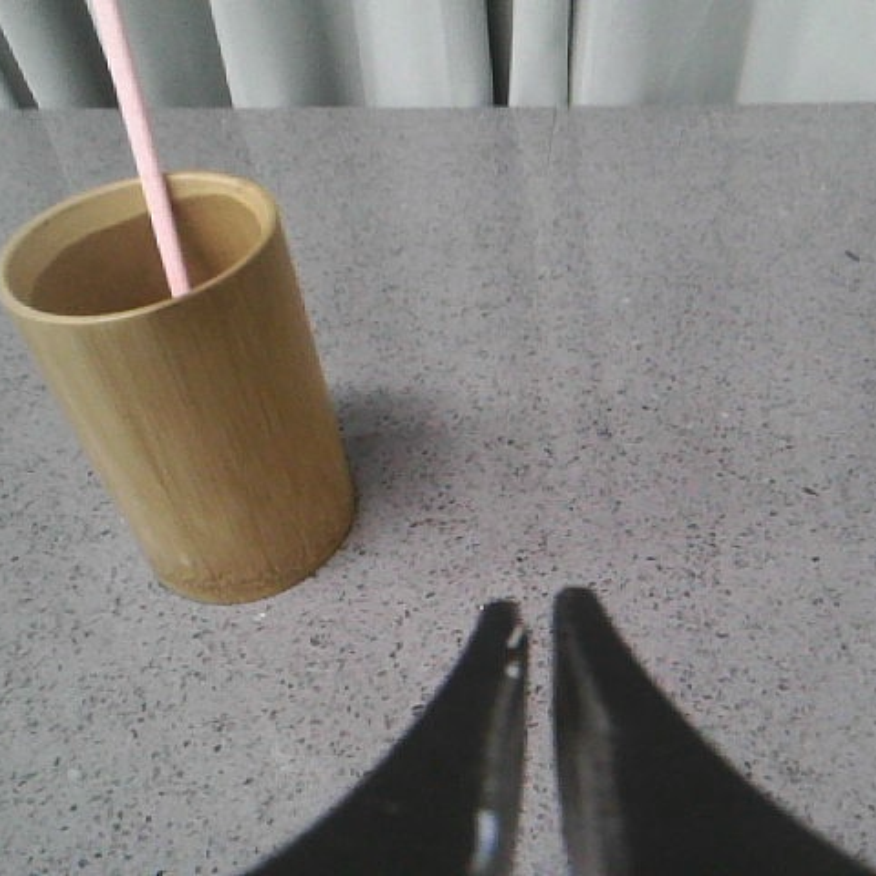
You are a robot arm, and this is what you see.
In reality, the yellow-brown bamboo holder is 75 mm wide.
The span of the yellow-brown bamboo holder along its longest direction is 146 mm.
From the lens, the pale pink chopstick is about 283 mm away.
